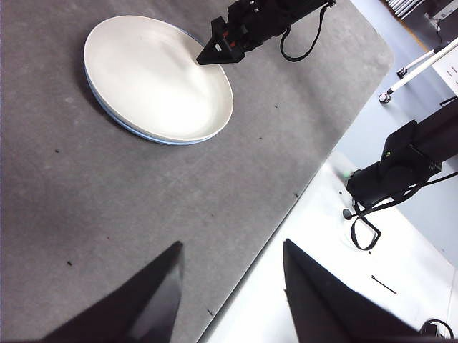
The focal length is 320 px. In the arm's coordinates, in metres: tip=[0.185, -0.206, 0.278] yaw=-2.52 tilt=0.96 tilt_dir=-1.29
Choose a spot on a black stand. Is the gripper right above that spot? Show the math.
Black stand: pixel (393, 163)
Spot straight below the gripper: (126, 320)
Error right in the picture ≈ 0.319 m
Error up in the picture ≈ 0.203 m
Picture right, in the arm's axes = (cos(yaw), sin(yaw)) = (cos(-2.52), sin(-2.52)) = (-0.813, -0.582)
Picture up, in the arm's axes = (-sin(yaw), cos(yaw)) = (0.582, -0.813)
Move = error right × picture right + error up × picture up = 0.319 × (-0.813, -0.582) + 0.203 × (0.582, -0.813) = (-0.141, -0.351) m
Goal = tip + move = (0.185, -0.206) + (-0.141, -0.351) = (0.044, -0.557) m
Length of the move = √((-0.141)² + (-0.351)²) = 0.378 m
Lined up (within 0.02 m)? 0.378 ≥ 0.02, so no
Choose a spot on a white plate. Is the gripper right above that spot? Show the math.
White plate: pixel (154, 75)
Spot straight below the gripper: (126, 320)
Error right in the picture ≈ -0.014 m, after correcting for the viewing angle (in raw pixels, the point is right of the landing spot)
Error up in the picture ≈ 0.313 m
Picture right, in the arm's axes = (cos(yaw), sin(yaw)) = (cos(-2.52), sin(-2.52)) = (-0.813, -0.582)
Picture up, in the arm's axes = (-sin(yaw), cos(yaw)) = (0.582, -0.813)
Move = error right × picture right + error up × picture up = -0.014 × (-0.813, -0.582) + 0.313 × (0.582, -0.813) = (0.194, -0.246) m
Goal = tip + move = (0.185, -0.206) + (0.194, -0.246) = (0.379, -0.452) m
Length of the move = √(0.194² + (-0.246)²) = 0.313 m
Lined up (within 0.02 m)? 0.313 ≥ 0.02, so no
